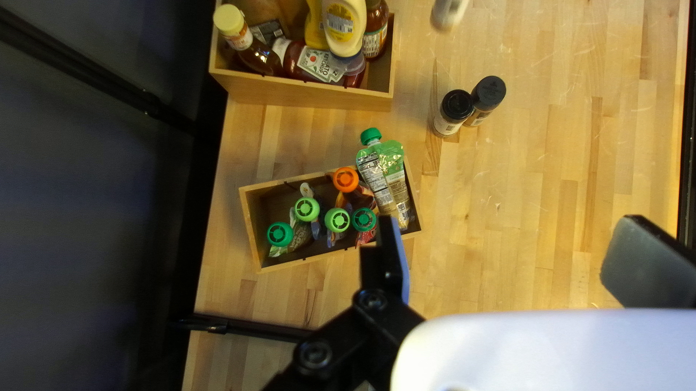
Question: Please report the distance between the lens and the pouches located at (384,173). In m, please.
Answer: around 0.580 m

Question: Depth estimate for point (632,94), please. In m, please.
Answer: around 0.633 m

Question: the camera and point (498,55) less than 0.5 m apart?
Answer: no

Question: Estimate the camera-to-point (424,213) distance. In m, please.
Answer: around 0.636 m

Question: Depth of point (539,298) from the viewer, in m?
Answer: around 0.609 m

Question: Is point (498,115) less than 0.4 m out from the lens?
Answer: no

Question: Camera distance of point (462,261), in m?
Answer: around 0.623 m

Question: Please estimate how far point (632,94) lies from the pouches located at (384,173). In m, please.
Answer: around 0.441 m

